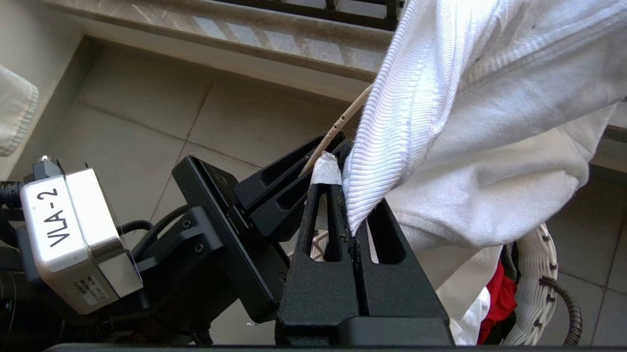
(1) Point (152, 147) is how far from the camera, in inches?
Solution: The camera is 44.5 in from point (152, 147).
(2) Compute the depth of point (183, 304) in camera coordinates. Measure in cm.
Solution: About 18.7 cm from the camera.
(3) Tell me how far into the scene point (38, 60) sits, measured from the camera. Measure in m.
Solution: 1.114 m.
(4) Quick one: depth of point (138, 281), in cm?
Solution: That's 17.1 cm.
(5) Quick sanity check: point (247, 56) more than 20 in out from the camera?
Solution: Yes.
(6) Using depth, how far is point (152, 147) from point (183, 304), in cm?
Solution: approx 108.6 cm
